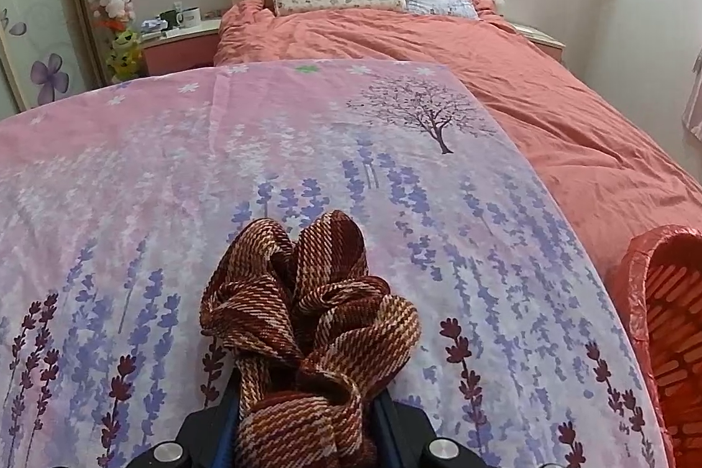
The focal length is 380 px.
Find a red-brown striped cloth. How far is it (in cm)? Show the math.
Position in the image: (314, 341)
Endpoints: (239, 373), (419, 338)
Size in pixels = √((419 − 239)² + (373 − 338)²) = 183 px
True size ≈ 5.1 cm
Depth = focal length × true size ÷ size in pixels = 380 × 5.1 ÷ 183 = 10.6 cm
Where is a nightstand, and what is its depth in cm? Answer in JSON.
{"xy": [177, 43], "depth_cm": 148.9}
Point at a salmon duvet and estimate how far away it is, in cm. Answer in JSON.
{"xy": [525, 86], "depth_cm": 96.0}
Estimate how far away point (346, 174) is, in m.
0.203
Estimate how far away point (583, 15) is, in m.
1.640
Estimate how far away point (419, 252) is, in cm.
16.5
